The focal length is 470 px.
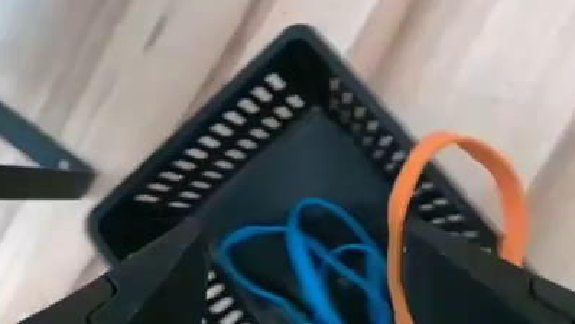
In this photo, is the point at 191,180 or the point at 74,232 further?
the point at 74,232

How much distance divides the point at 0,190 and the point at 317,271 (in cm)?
13.2

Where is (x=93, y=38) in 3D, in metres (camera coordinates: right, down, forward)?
(-0.103, -0.065, 0.240)

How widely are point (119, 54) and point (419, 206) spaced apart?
0.543 feet

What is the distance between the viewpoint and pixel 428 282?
0.092 m

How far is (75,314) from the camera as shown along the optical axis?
61mm

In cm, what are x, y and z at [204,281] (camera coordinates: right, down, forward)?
(-1.8, 2.6, 10.0)

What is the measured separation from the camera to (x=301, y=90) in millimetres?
190

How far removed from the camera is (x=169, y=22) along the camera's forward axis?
0.232 metres

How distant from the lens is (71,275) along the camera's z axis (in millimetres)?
233

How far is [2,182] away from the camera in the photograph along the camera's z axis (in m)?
0.176

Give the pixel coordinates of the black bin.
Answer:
(273,83)

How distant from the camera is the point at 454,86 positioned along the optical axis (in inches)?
7.92

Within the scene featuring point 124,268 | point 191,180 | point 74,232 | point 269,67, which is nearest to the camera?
point 124,268

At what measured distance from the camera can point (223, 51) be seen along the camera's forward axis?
0.736 feet

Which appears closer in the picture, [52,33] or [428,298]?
[428,298]

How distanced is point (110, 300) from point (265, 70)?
0.371 feet

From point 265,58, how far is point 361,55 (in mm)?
64
